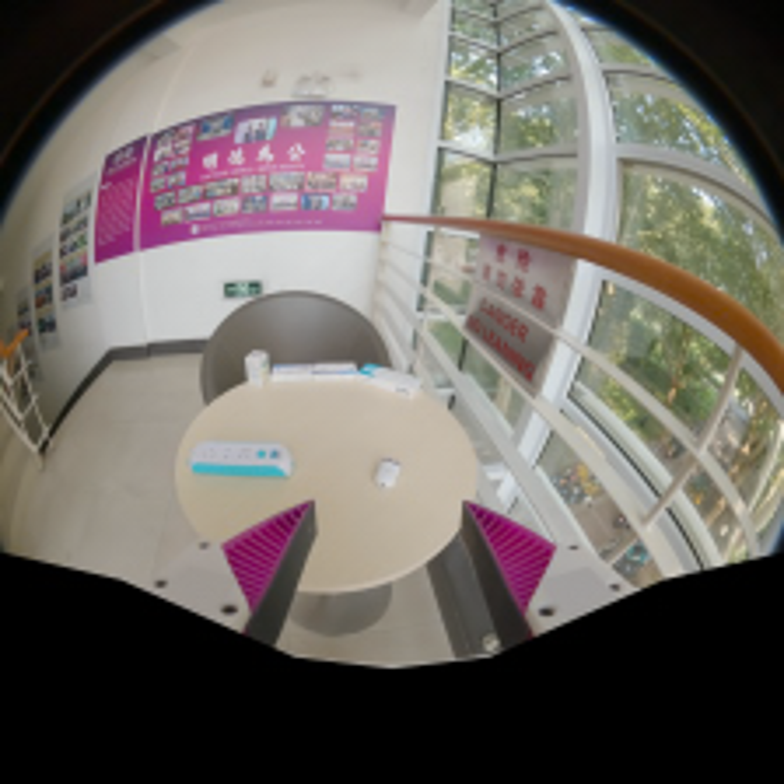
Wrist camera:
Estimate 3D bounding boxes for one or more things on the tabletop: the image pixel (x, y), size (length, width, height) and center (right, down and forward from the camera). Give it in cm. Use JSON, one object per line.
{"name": "small white box", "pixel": [386, 474], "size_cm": [3.2, 2.9, 2.9], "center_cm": [-1.0, 13.9, 50.3]}

